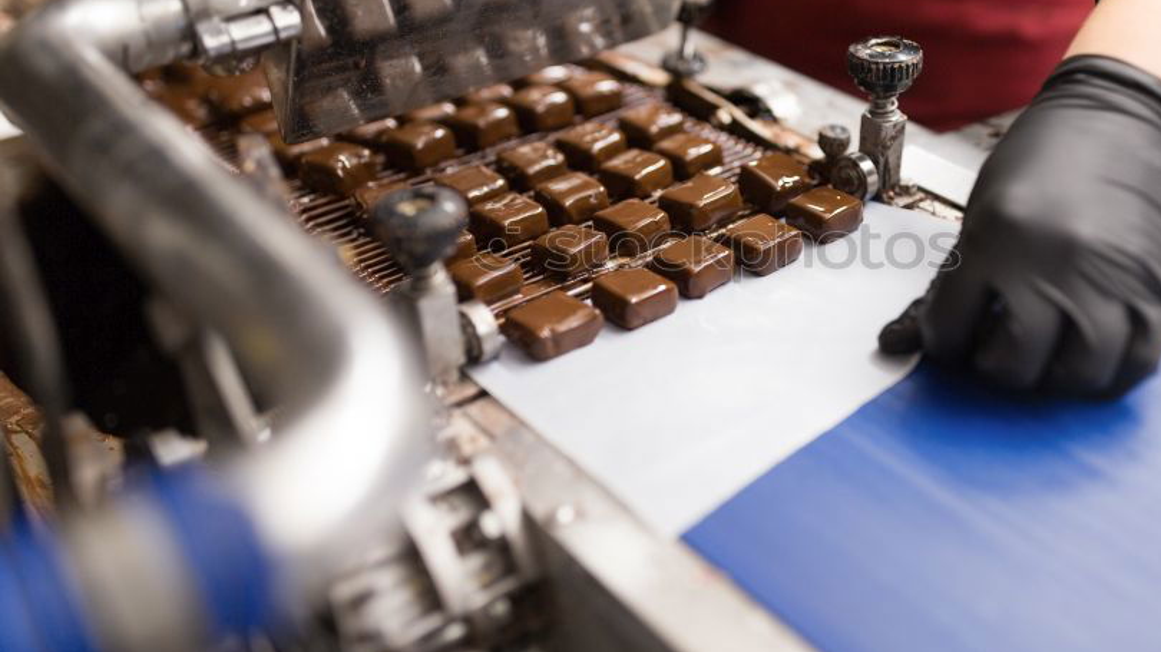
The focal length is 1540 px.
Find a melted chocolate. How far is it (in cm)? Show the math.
Position in the image: (552, 326)
Edges: (503, 330), (601, 321)
Apparent span = √((601 − 503)² + (330 − 321)²) = 98 px
Actual span ≈ 3.8 cm
Depth = focal length × actual span ÷ apparent span = 1540 × 3.8 ÷ 98 = 59.7 cm
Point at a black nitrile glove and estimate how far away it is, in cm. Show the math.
Position in the image: (1067, 240)
Edges: (995, 380), (1153, 76)
Apparent span = √((1153 − 995)² + (380 − 76)²) = 343 px
Actual span ≈ 12.6 cm
Depth = focal length × actual span ÷ apparent span = 1540 × 12.6 ÷ 343 = 56.6 cm
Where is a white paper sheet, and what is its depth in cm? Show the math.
Position in the image: (728, 373)
Edges: (565, 450), (952, 244)
Apparent span = √((952 − 565)² + (450 − 244)²) = 438 px
Actual span ≈ 16.7 cm
Depth = focal length × actual span ÷ apparent span = 1540 × 16.7 ÷ 438 = 58.7 cm
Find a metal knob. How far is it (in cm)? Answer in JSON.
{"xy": [688, 22], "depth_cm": 74.7}
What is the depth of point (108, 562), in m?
0.365
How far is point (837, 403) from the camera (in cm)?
57.7
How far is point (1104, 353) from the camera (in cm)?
55.9
